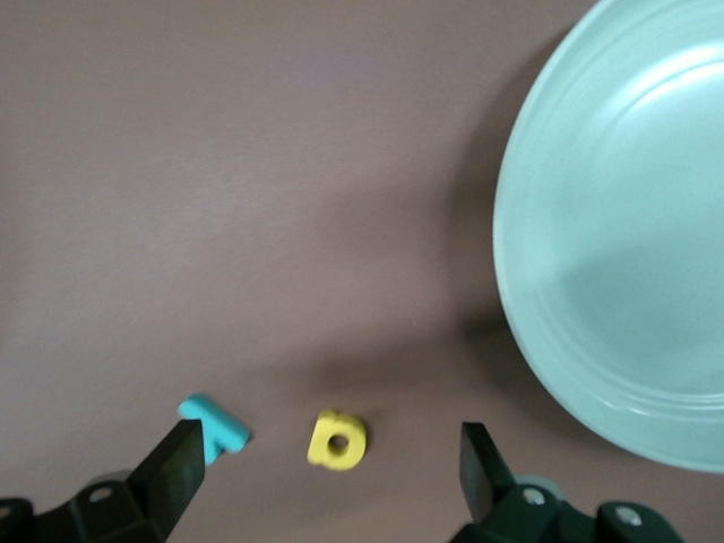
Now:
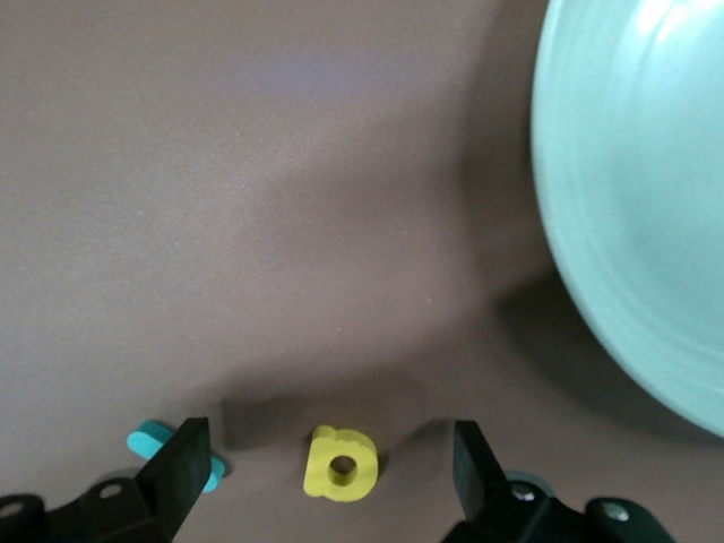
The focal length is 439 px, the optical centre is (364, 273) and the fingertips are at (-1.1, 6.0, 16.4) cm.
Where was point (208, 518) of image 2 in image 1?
[232, 475]
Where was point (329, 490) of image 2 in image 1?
[326, 460]
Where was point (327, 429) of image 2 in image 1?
[329, 412]
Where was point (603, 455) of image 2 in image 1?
[531, 448]
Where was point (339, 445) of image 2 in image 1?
[337, 426]
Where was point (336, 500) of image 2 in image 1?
[331, 468]
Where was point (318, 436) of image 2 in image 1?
[322, 417]
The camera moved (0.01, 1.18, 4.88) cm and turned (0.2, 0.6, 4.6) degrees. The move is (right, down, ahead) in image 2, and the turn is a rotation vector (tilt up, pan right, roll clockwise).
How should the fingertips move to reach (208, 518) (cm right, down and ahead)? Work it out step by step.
Match in image 1: (232, 475)
Lens distortion: small
With the camera's turn undone = (232, 475) rotated by (-0.2, -0.6, -4.6) degrees = (244, 488)
Disparity in x = 244 - 208 = 36 px
Pixels from centre = 244 - 364 = -120 px
Depth = (focal length * move right - pixels from centre * move ahead) / disparity = (439 * 0.01 - (-120) * 4.88) / 36 = (4.39 - (-585.6)) / 36 = 589.99 / 36 = 16.4 cm
Right of the camera ≈ -5.9 cm
Down from the camera ≈ 9.3 cm
Offset = (right, down, depth) - fingertips = (-5.9, 9.3, 16.4) - (-1.1, 6.0, 16.4) = (-4.8, 3.3, 0.0) cm
Between the fingers? no
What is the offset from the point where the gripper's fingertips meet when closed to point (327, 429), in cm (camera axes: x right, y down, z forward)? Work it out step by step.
Match in image 1: (329, 412)
Lens distortion: small, but there's too little parallax to triangulate reliably
Estimated depth ≈ 15.6 cm
Right of the camera = (x - centre x) * depth / focal length = (327 - 364) * 15.6 / 439 = -1.3 cm
Down from the camera = (y - centre y) * depth / focal length = (429 - 273) * 15.6 / 439 = 5.5 cm
Offset = (right, down, depth) - fingertips = (-1.3, 5.5, 15.6) - (-1.1, 6.0, 16.4) = (-0.2, -0.5, -0.8) cm
Between the fingers? yes
